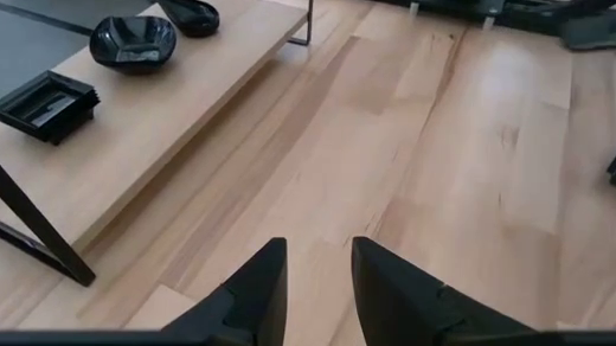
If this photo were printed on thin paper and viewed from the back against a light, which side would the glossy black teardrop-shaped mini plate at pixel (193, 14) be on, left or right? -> Right
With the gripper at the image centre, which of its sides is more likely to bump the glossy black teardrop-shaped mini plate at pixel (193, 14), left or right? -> Left
